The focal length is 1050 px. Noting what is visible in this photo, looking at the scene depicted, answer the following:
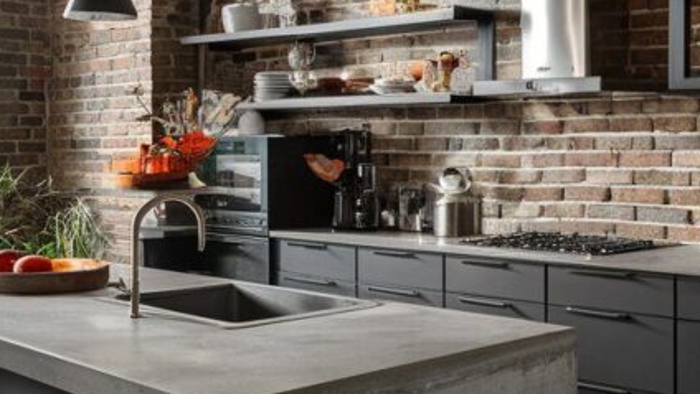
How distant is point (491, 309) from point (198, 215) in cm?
168

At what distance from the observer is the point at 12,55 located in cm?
679

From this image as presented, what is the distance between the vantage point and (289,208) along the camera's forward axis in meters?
5.44

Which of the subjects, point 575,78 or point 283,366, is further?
point 575,78

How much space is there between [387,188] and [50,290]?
8.31 ft

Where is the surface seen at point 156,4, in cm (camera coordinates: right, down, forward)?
(-112, -113, 616)

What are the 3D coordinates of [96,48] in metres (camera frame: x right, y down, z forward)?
(-1.55, -0.92, 6.55)

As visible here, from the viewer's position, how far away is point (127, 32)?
6287 mm

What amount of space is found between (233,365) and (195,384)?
18 centimetres

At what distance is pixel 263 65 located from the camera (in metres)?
6.17

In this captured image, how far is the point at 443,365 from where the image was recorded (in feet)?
7.38

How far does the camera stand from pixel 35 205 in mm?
6768

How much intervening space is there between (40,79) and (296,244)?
8.73ft

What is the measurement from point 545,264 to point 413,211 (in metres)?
1.33

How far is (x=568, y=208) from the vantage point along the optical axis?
15.4ft

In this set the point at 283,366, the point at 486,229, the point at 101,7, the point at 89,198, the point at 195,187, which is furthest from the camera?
the point at 89,198

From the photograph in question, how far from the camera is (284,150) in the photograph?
5.41 metres

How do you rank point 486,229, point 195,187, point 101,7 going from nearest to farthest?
point 195,187, point 101,7, point 486,229

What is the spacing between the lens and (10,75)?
6792mm

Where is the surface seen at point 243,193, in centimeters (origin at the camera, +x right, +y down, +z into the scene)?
(-54, -2, 547)

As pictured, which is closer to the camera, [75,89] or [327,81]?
[327,81]

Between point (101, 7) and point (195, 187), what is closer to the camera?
point (195, 187)

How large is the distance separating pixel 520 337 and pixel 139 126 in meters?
4.13
